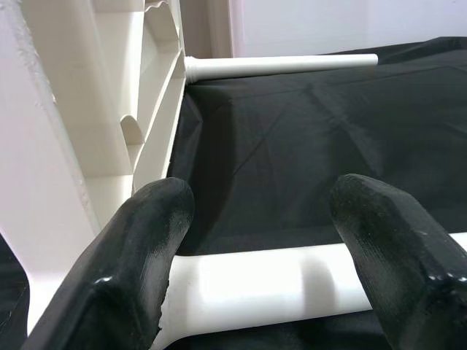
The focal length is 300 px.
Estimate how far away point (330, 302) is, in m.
0.137
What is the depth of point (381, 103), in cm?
40.1
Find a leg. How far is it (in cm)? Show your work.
Location: (292, 288)
Edge pixels: (246, 251), (261, 325)
Size in the image = √((261 − 246)² + (325 − 251)²) = 76 px
Actual size ≈ 3.5 cm
Depth = focal length × actual size / size in the image = 300 × 3.5 / 76 = 13.8 cm
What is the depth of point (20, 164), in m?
0.097
